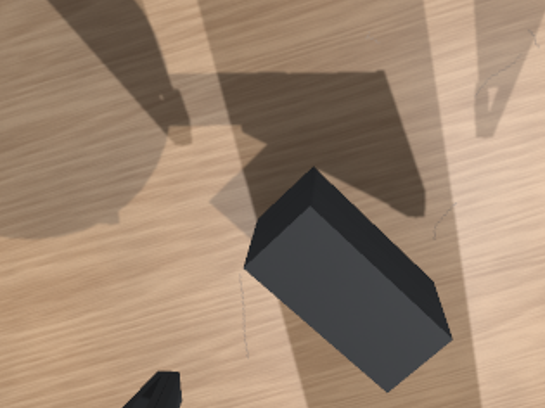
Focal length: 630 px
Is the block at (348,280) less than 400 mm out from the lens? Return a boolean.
true

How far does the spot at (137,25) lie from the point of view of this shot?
202 mm

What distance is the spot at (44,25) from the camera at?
205 mm

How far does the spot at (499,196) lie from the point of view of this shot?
211 mm

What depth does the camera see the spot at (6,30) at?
206 mm

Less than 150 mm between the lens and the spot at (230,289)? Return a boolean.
false

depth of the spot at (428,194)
213 mm

